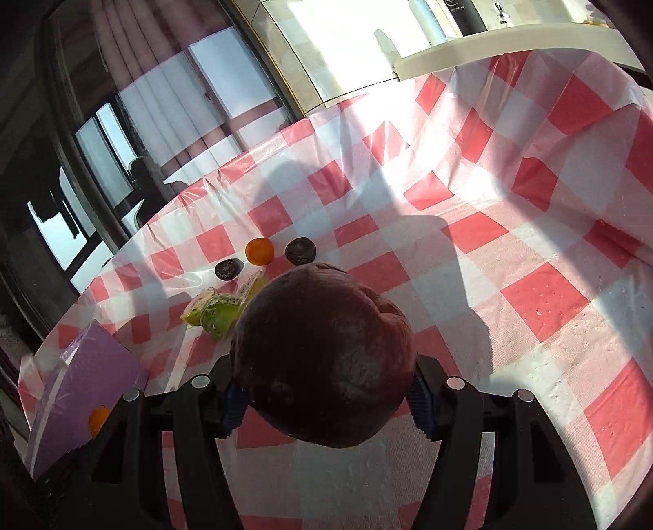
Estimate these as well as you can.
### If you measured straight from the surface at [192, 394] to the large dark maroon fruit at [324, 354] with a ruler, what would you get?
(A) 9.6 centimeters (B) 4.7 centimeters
(B) 4.7 centimeters

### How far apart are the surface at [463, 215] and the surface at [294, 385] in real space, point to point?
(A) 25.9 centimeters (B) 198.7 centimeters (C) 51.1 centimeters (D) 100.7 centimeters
(A) 25.9 centimeters

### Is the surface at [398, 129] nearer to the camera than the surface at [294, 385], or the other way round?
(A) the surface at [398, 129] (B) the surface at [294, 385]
(B) the surface at [294, 385]

